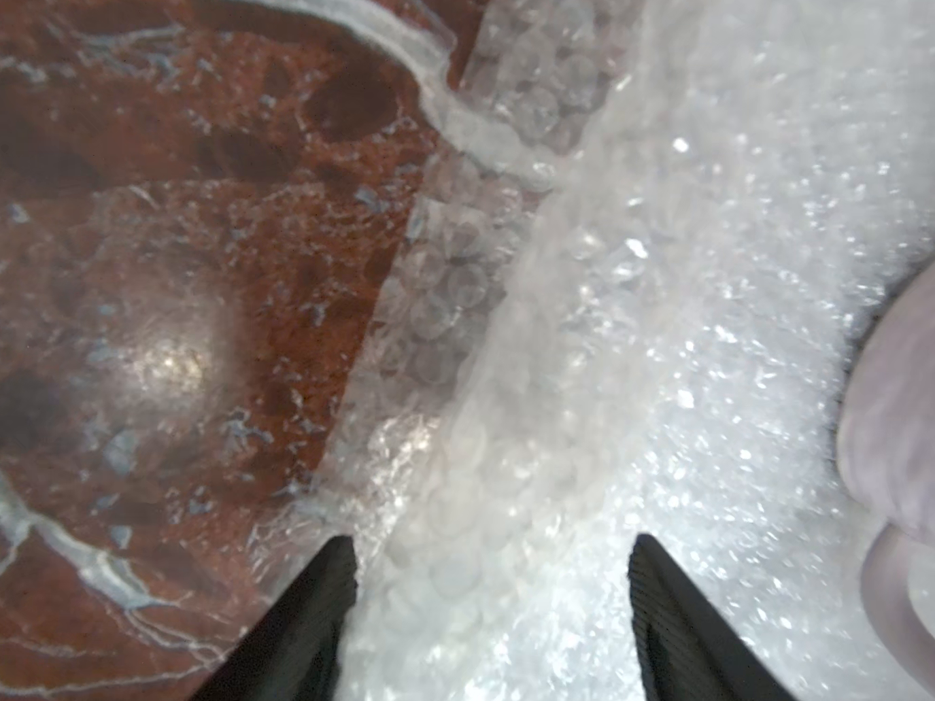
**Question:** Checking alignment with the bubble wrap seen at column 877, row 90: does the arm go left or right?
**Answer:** right

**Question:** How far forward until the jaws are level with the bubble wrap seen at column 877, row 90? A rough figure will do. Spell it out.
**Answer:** seventy-nine millimetres

